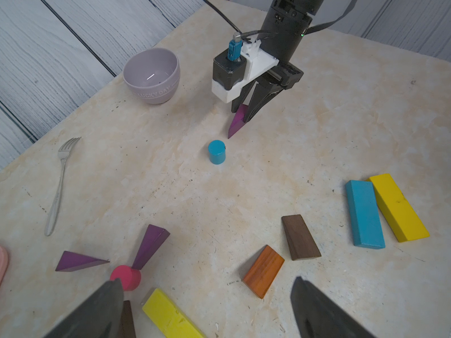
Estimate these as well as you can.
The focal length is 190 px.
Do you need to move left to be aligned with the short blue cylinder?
no
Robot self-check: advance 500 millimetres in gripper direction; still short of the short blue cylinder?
no
